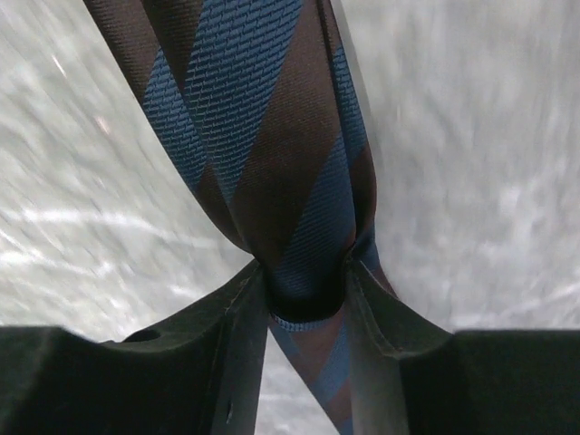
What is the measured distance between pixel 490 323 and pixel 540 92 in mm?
112

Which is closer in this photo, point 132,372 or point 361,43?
point 132,372

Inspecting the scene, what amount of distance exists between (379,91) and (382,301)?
57 mm

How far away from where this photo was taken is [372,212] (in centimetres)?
13.3

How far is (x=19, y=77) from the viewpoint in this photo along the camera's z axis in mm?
110

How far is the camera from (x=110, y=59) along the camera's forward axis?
106mm

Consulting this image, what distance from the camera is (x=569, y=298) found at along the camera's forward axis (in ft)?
0.533

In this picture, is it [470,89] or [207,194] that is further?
[207,194]

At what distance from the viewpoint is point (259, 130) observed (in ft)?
0.344

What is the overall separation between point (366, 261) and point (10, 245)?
132 mm

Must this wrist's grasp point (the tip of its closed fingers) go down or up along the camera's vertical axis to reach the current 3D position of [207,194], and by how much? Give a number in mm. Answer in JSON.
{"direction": "up", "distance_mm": 25}

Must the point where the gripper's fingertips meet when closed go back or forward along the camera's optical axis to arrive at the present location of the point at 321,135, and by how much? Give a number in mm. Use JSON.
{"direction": "back", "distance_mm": 42}

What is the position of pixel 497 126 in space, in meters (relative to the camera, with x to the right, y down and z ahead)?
(0.062, -0.027, 0.112)

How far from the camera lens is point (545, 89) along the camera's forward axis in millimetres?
104

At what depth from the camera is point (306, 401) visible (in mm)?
229

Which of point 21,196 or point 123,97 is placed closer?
point 123,97

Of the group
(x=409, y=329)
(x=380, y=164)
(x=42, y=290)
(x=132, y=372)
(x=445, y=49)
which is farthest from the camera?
(x=42, y=290)

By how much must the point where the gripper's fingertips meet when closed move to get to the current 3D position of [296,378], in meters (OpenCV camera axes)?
(-0.002, 0.069, 0.063)

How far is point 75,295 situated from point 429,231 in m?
0.146

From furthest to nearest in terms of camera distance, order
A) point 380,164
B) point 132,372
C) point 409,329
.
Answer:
point 380,164 > point 409,329 > point 132,372

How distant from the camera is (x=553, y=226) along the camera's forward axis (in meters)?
0.136

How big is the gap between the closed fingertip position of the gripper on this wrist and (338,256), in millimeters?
21

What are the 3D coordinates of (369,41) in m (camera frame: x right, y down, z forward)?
(0.020, -0.045, 0.099)

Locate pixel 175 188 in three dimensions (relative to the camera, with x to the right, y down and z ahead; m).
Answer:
(-0.037, -0.009, 0.133)

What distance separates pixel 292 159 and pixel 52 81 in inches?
2.67

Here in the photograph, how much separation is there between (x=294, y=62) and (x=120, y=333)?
15.2 centimetres

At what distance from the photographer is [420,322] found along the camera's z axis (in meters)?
0.083
